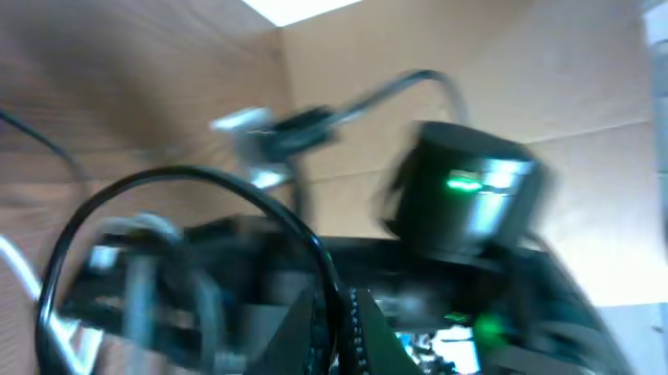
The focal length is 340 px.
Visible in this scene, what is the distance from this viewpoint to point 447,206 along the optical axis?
0.151 meters

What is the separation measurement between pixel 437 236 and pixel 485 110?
0.730m

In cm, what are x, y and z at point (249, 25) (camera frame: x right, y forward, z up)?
(-18.6, 72.5, 35.0)

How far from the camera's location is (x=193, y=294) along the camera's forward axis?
152 millimetres

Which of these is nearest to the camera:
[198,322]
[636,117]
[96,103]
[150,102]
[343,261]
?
[198,322]

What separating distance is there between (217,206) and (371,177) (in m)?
0.459

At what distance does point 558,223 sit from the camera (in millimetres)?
786

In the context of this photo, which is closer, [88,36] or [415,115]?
[88,36]

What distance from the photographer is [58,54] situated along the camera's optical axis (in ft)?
1.041

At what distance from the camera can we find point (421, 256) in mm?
165

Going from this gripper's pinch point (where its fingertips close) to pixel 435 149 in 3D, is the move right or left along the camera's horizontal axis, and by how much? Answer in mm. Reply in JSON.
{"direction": "right", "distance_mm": 44}

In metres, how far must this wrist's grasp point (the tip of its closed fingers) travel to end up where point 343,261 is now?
0.081

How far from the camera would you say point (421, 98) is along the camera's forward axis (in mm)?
821

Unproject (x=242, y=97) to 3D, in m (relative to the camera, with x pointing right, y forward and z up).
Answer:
(-0.179, 0.647, 0.173)

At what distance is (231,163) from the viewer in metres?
0.576

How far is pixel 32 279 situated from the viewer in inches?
10.62

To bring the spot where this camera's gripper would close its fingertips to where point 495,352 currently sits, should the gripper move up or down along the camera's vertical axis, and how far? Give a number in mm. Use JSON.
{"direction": "down", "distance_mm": 46}

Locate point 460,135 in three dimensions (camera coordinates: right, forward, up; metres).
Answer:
(0.058, 0.158, 0.024)

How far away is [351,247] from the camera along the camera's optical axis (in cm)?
18.3

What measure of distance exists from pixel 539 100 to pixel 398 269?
75.9 cm

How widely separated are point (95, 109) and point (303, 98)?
23.27 inches

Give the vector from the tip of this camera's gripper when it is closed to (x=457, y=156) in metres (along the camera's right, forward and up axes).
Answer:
(0.052, 0.047, 0.047)

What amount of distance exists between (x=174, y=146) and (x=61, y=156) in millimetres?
150

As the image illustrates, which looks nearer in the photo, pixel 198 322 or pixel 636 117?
pixel 198 322

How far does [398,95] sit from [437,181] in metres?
0.729

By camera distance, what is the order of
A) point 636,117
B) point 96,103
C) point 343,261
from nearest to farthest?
point 343,261 < point 96,103 < point 636,117

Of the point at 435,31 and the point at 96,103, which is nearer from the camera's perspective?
the point at 96,103
